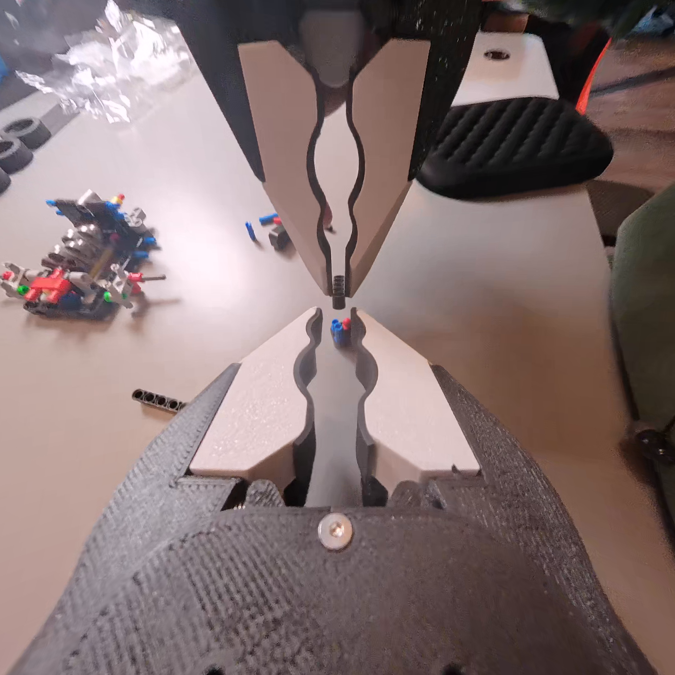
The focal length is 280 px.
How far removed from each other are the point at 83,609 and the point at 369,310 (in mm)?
181

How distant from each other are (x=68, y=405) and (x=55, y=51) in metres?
0.52

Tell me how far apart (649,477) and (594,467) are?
0.03m

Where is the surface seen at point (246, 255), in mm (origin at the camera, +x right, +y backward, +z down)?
(-75, -232, -67)

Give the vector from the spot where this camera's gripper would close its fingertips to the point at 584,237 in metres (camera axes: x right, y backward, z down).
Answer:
(0.198, -0.074, -0.065)

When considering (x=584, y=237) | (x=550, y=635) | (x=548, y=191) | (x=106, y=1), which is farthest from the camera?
(x=106, y=1)

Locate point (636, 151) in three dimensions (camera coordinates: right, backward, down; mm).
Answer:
(1570, -1485, -974)

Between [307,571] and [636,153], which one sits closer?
[307,571]

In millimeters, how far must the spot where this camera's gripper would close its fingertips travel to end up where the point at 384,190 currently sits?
61

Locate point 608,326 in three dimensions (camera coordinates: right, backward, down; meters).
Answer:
(0.181, -0.190, -0.007)

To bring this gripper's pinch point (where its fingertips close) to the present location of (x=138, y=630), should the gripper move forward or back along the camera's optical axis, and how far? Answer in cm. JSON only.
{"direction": "back", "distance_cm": 11.3}

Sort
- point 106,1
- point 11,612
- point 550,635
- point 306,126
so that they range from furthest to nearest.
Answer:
1. point 106,1
2. point 11,612
3. point 306,126
4. point 550,635

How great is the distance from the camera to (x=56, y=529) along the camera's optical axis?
0.14 m

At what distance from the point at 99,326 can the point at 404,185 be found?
0.732ft

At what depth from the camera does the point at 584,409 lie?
16.5 centimetres

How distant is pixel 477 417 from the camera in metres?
0.08

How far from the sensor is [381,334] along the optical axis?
11.2 centimetres

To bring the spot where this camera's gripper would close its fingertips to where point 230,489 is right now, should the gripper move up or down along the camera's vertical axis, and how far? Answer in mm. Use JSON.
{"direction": "down", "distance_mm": 47}

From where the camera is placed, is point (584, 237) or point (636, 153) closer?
point (584, 237)

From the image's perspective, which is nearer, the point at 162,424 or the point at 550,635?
the point at 550,635

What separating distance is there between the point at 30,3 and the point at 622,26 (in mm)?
623

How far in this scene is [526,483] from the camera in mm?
62

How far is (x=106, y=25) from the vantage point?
41.3cm

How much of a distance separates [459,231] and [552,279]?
0.08m

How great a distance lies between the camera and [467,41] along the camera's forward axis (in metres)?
0.09

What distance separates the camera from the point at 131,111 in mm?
343

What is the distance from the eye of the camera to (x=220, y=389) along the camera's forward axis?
3.34 inches
